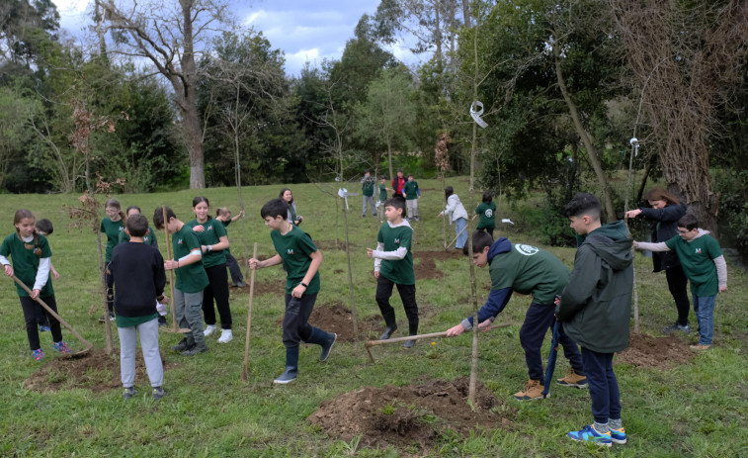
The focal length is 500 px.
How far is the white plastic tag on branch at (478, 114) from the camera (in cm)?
426.6
